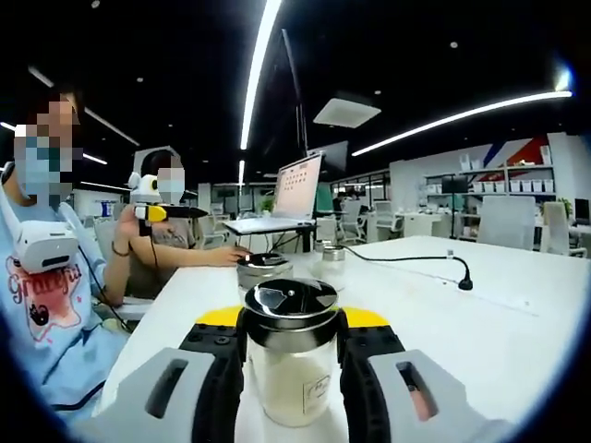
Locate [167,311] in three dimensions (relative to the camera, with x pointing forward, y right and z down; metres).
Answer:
(0.266, -0.223, 0.162)

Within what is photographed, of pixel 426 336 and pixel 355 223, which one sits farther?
pixel 355 223

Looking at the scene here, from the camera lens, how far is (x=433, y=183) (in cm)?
421.4

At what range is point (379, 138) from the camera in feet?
13.074

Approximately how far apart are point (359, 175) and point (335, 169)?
13.240ft

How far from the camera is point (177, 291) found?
35.7 centimetres

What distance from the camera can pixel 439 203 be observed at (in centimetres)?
397.2

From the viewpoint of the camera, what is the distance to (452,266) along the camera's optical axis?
415 millimetres

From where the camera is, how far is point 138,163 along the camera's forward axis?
3383mm

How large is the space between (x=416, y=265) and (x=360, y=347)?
0.545 m

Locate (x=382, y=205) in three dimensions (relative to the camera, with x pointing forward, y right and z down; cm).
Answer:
(374.7, 185.2, -31.7)

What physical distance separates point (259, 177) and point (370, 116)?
3.388 m

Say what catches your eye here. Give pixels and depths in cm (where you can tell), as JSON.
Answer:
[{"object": "seasoning bottle", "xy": [294, 355], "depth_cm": 8.6}, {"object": "shiny metal cap", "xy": [290, 303], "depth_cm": 9.7}, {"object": "white table", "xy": [517, 313]}]

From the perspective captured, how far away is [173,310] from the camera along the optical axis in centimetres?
27.3

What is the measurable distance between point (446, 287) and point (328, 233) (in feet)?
6.348

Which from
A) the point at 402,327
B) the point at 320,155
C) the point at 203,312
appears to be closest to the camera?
the point at 402,327

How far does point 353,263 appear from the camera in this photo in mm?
567

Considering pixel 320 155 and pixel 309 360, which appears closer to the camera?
pixel 309 360
